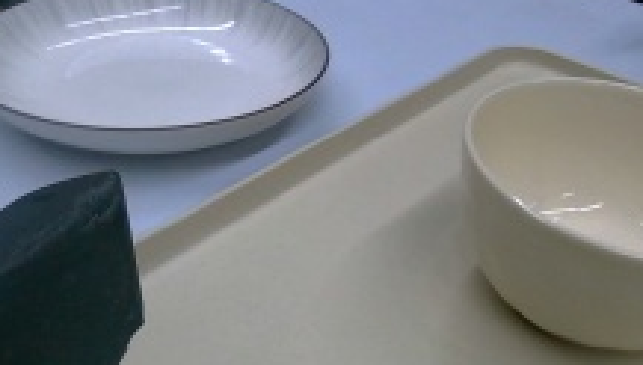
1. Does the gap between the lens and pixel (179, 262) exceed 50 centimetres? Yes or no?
No
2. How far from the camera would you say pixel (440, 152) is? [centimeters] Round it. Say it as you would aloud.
Thirty-three centimetres
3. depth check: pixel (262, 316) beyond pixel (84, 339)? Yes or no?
Yes
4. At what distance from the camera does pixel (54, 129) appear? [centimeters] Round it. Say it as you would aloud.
Twenty-nine centimetres
